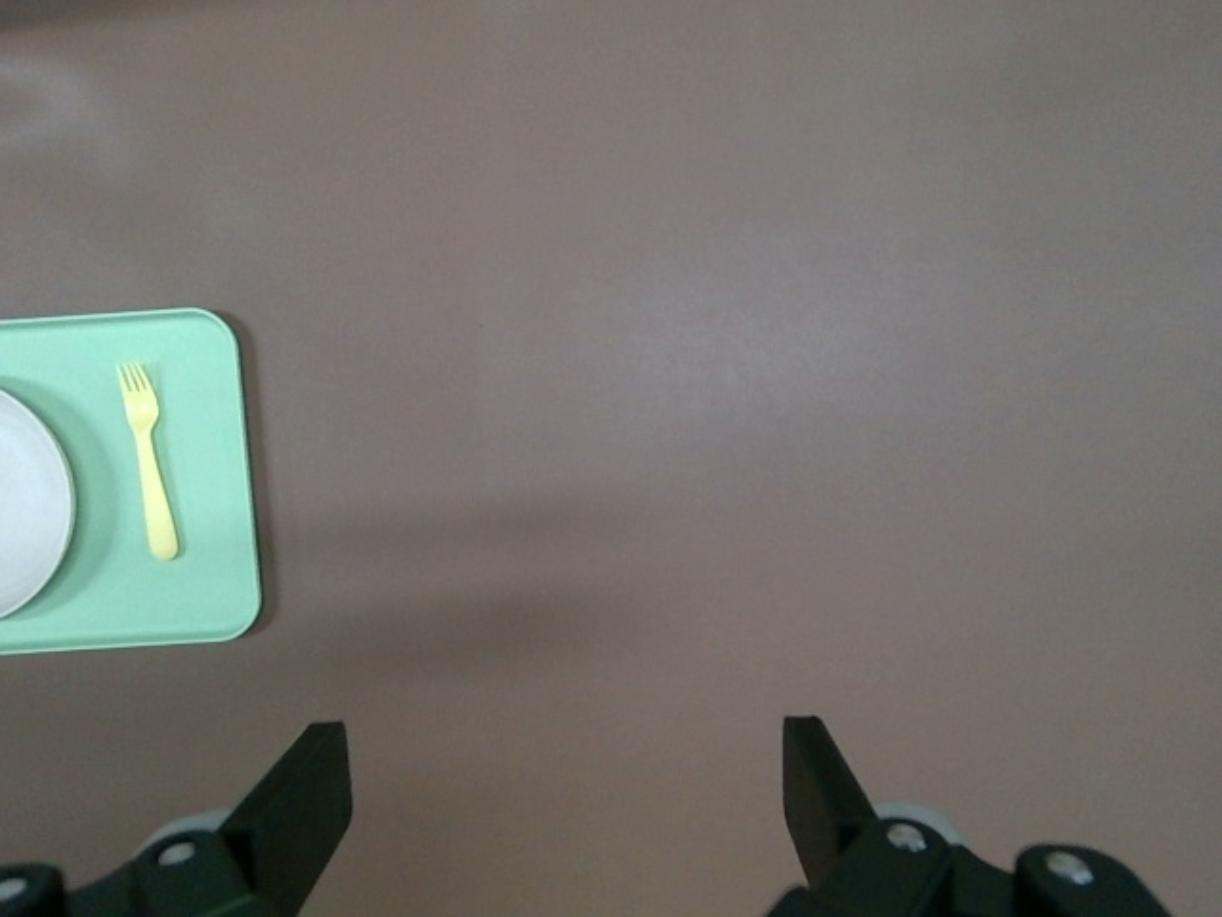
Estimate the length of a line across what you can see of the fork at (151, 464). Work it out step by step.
Actual size ≈ 15.9 cm
Endpoints: (134, 364), (168, 560)
Apparent size = √((168 - 134)² + (560 - 364)²) = 199 px
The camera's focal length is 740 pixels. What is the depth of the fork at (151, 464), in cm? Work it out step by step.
Depth = focal length · actual size / apparent size = 740 · 15.9 / 199 = 59.1 cm
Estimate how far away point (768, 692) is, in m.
0.60
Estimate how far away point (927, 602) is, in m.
0.59
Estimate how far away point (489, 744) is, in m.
0.60
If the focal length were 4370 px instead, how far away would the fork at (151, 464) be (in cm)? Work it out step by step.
Depth = focal length · actual size / apparent size = 4370 · 15.9 / 199 = 349.2 cm
